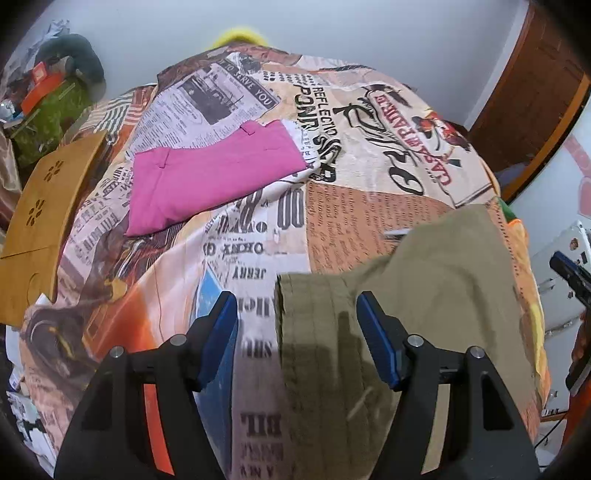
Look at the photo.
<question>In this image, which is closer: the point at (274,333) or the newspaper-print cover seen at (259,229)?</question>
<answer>point at (274,333)</answer>
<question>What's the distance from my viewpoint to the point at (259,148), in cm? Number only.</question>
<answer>29.5</answer>
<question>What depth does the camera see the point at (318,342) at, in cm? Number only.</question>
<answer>13.6</answer>
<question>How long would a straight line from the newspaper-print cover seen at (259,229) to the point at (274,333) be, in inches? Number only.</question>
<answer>4.5</answer>
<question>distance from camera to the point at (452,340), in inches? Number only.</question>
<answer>6.1</answer>
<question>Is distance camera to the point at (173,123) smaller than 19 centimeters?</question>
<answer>No.</answer>
